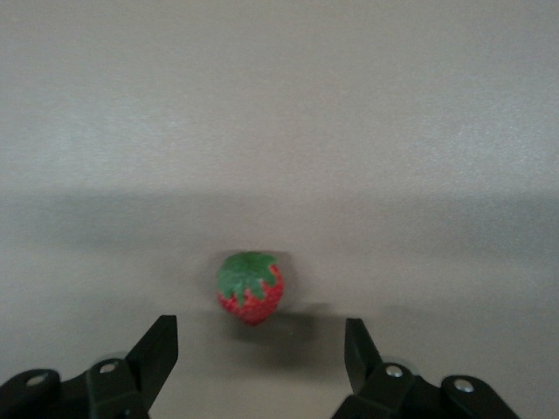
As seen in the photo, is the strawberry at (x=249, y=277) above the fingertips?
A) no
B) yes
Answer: B
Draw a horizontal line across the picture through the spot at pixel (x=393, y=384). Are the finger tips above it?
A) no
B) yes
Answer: B
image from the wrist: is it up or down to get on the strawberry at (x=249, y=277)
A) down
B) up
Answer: B
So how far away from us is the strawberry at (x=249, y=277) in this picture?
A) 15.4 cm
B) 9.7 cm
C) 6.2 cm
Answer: A
